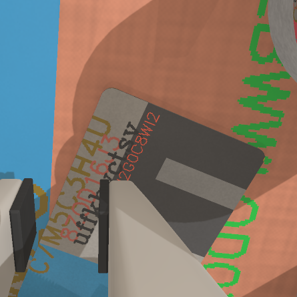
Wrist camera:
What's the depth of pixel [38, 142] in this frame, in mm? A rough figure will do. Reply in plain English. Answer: That's 110mm.
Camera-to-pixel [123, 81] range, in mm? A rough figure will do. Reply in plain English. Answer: That's 105mm.
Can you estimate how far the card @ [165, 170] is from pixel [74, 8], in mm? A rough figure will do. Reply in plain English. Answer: About 55mm, straight-line.
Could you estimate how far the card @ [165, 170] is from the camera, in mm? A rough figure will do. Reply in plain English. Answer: Approximately 115mm.
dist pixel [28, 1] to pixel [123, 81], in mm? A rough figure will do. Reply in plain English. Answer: I'd say 34mm.
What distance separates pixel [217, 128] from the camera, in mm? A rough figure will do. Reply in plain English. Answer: The camera is 113mm from pixel [217, 128].
